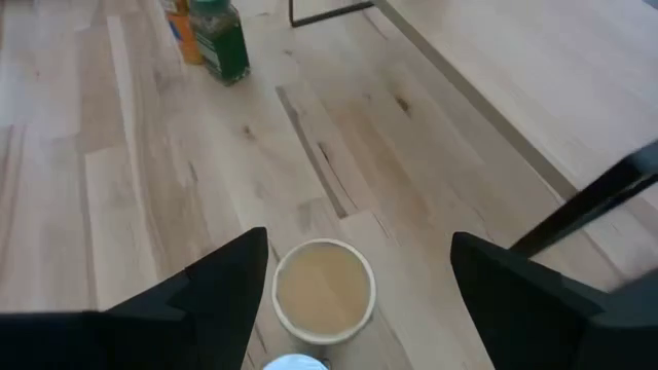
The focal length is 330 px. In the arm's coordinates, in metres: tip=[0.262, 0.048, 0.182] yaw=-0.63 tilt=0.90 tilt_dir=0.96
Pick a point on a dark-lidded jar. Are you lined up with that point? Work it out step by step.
Dark-lidded jar: at (227, 32)
Where the gripper would land, going straight down: (353, 302)
Offset right in the picture ~ -0.126 m
Offset up in the picture ~ 0.290 m
Picture right, in the arm's axes = (cos(yaw), sin(yaw)) = (cos(-0.63), sin(-0.63)) = (0.808, -0.589)
Picture up, in the arm's axes = (-sin(yaw), cos(yaw)) = (0.589, 0.808)
Move = offset right * picture right + offset up * picture up = -0.126 * (0.808, -0.589) + 0.290 * (0.589, 0.808) = (0.069, 0.309) m
Target = tip + move = (0.262, 0.048) + (0.069, 0.309) = (0.331, 0.357) m
Length of the move = sqrt(0.069**2 + 0.309**2) = 0.317 m
Lined up (within 0.02 m)? 0.317 >= 0.02, so no
